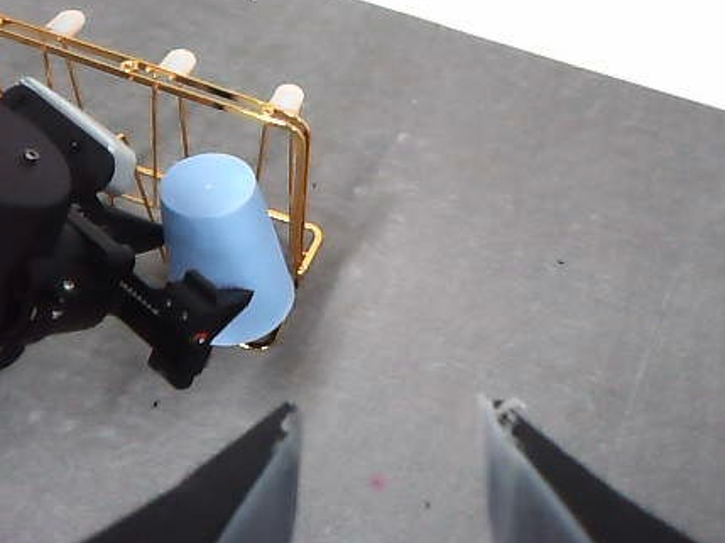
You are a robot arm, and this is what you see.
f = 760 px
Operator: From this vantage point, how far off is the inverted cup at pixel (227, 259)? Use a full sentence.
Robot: The inverted cup at pixel (227, 259) is at a depth of 0.46 m.
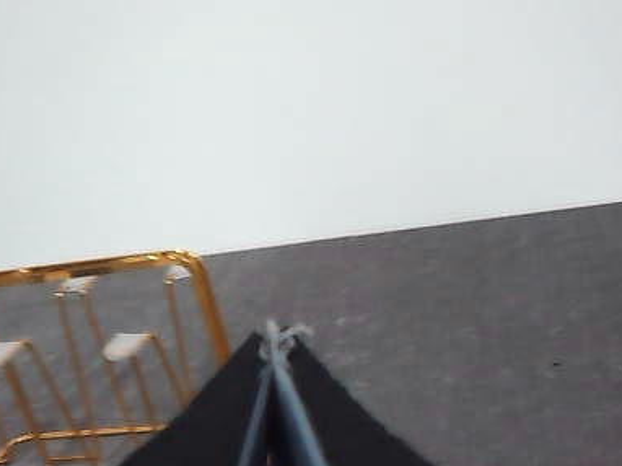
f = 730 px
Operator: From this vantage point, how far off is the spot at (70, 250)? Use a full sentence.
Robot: The spot at (70, 250) is at a depth of 0.90 m.
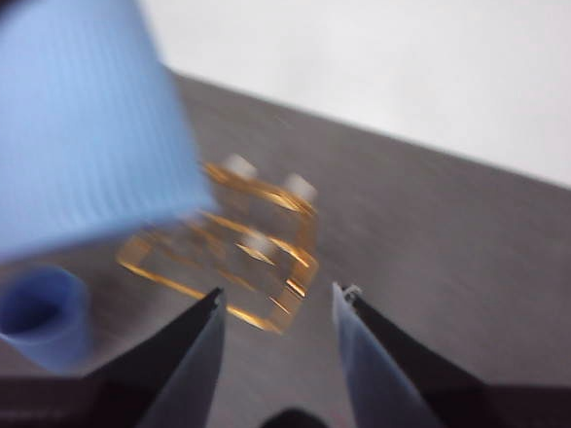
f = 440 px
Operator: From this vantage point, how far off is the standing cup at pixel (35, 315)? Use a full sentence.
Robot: The standing cup at pixel (35, 315) is at a depth of 0.49 m.
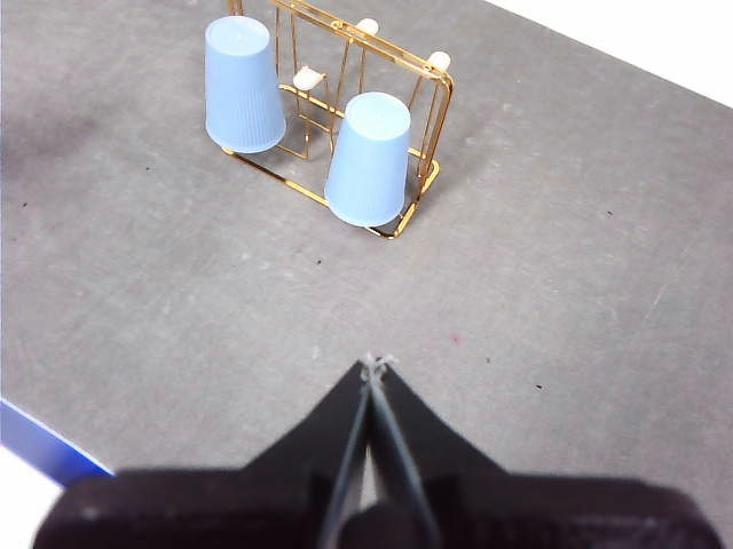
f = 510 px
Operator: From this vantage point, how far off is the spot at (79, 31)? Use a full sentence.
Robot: The spot at (79, 31) is at a depth of 0.64 m.
